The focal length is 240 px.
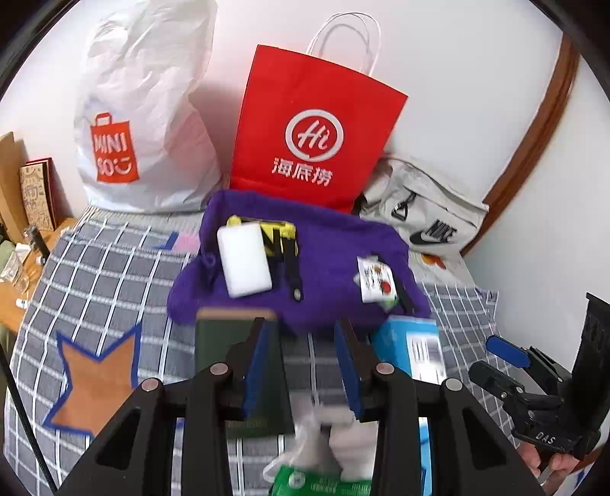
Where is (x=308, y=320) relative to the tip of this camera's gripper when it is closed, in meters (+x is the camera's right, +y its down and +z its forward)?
(0.008, 0.027, 0.128)

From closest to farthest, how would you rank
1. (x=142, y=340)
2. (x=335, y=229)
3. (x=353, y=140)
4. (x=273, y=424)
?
(x=273, y=424) → (x=142, y=340) → (x=353, y=140) → (x=335, y=229)

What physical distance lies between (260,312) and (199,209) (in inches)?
8.83

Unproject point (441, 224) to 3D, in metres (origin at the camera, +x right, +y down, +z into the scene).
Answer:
(0.292, -0.085, 0.423)

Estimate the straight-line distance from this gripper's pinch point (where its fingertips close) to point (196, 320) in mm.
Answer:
116

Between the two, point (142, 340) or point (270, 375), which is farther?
point (142, 340)

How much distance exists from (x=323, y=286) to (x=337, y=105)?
26.2cm

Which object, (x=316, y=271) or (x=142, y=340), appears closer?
(x=142, y=340)

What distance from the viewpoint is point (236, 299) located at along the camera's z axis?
0.260 meters

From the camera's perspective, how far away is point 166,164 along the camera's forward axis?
24.0 cm

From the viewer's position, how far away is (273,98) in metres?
0.260

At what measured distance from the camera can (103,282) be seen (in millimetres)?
225

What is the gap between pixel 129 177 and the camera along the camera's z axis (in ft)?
0.759

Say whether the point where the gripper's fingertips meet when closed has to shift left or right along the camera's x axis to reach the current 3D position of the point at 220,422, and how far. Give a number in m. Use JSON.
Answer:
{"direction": "left", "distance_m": 0.024}

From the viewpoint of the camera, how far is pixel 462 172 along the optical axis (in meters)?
0.489

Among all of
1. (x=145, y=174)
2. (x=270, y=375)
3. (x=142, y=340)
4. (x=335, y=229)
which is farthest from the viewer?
(x=335, y=229)

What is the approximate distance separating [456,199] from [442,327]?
0.897 ft

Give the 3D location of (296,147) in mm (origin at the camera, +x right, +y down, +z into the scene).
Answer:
(-8, -176, 320)

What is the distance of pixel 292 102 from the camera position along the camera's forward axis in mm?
266

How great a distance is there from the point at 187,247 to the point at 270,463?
0.290 metres

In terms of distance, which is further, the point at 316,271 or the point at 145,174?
the point at 316,271

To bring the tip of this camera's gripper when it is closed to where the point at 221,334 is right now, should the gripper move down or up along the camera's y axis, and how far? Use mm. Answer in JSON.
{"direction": "down", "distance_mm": 25}

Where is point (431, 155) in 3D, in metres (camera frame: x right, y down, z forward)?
(0.313, -0.264, 0.454)

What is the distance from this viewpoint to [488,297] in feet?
1.573

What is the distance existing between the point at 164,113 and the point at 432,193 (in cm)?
45.6

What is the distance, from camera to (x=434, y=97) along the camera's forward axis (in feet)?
1.122

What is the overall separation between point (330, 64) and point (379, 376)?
13.37 inches
